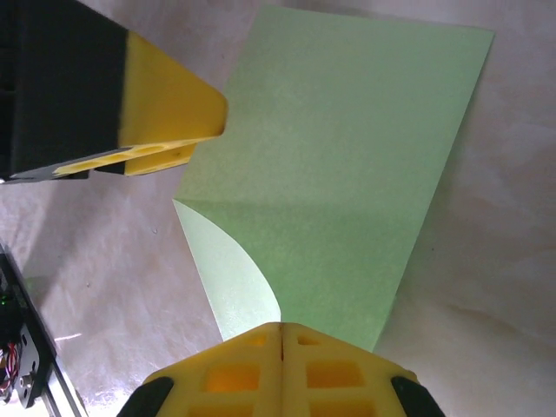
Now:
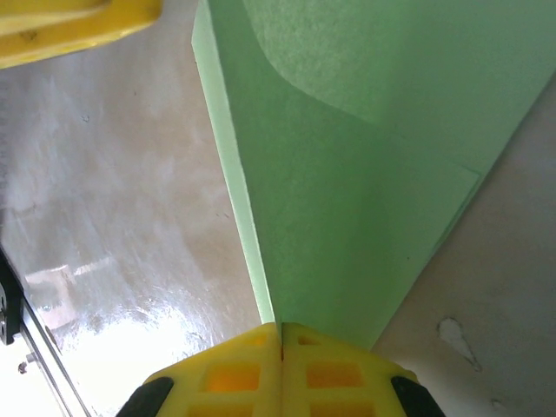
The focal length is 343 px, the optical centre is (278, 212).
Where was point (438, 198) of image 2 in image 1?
[385, 323]
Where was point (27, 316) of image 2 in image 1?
[53, 380]
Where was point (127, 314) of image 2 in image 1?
hidden
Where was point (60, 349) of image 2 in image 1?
[87, 412]
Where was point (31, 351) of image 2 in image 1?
[50, 414]
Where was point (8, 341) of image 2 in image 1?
[28, 404]
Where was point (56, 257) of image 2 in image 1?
[102, 330]
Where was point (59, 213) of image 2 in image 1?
[114, 294]
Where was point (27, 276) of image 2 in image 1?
[64, 343]
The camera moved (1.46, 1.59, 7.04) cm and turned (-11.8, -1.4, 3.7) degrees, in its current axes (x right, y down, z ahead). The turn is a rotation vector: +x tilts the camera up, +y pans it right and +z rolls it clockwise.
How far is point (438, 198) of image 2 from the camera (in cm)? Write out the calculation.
In image 1: (385, 323)
Lens distortion: small
Corrected for the turn = (385, 323) rotated by (11.8, 1.4, -3.7) degrees = (394, 242)
Shift in x = 394 - 438 = -44 px
Pixels from centre = 394 - 278 = 116 px
Depth = (focal length * move right - pixels from centre * move ahead) / shift = (343 * 1.46 - 116 * 7.04) / (-44) = (500.78 - 816.64) / (-44) = -315.86 / (-44) = 7.2 cm
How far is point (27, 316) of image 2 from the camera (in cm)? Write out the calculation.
In image 1: (53, 380)
Lens distortion: small
Corrected for the turn = (53, 380) rotated by (11.8, 1.4, -3.7) degrees = (89, 310)
Shift in x = 89 - 27 = 62 px
Pixels from centre = 89 - 278 = -189 px
Depth = (focal length * move right - pixels from centre * move ahead) / shift = (343 * 1.46 - (-189) * 7.04) / 62 = (500.78 - (-1330.56)) / 62 = 1831.34 / 62 = 29.5 cm
